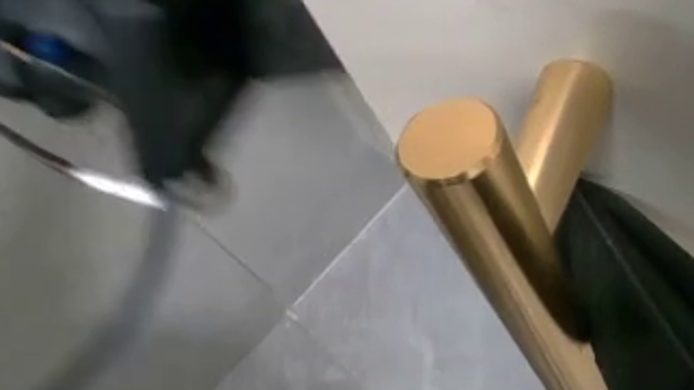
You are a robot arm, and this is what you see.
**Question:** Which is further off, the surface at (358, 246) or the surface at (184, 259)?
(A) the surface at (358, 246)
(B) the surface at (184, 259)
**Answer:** (A)

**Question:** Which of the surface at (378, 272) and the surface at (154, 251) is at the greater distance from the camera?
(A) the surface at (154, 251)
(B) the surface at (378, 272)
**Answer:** (B)

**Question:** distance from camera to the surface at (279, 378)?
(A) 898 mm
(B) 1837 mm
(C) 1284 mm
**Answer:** (A)

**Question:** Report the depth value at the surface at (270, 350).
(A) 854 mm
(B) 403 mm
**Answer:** (A)

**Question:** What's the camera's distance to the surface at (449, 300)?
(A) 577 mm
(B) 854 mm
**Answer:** (B)

